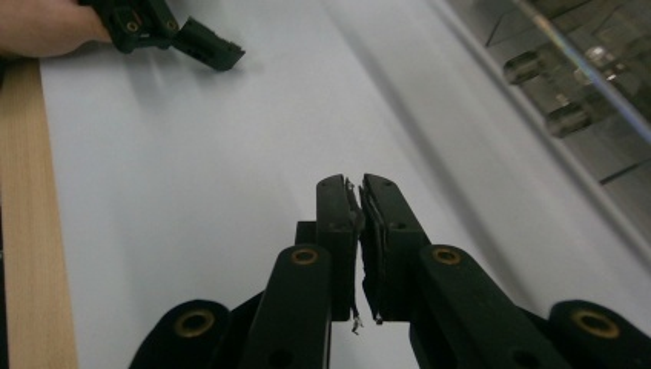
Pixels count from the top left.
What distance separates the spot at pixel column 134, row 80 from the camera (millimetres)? 237 millimetres
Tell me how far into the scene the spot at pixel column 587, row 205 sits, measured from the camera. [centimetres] 19 centimetres
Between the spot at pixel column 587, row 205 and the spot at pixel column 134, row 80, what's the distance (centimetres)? 30 centimetres
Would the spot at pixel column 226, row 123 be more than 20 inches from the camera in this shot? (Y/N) N
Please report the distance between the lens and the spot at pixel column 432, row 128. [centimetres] 21 centimetres
